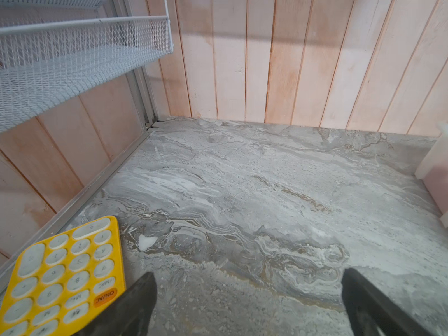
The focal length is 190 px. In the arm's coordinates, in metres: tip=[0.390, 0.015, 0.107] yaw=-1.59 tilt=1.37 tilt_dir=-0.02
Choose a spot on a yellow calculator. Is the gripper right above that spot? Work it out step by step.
Yellow calculator: pixel (67, 279)
Where the gripper would land: below the picture
Offset right in the picture ≈ -0.162 m
Offset up in the picture ≈ 0.039 m
Picture right, in the arm's axes = (cos(yaw), sin(yaw)) = (cos(-1.59), sin(-1.59)) = (-0.019, -1.000)
Picture up, in the arm's axes = (-sin(yaw), cos(yaw)) = (1.000, -0.019)
Move = offset right × picture right + offset up × picture up = -0.162 × (-0.019, -1.000) + 0.039 × (1.000, -0.019) = (0.042, 0.161) m
Target = tip + move = (0.390, 0.015) + (0.042, 0.161) = (0.432, 0.176) m
Length of the move = √(0.042² + 0.161²) = 0.166 m
Lined up (within 0.02 m)? 0.166 ≥ 0.02, so no
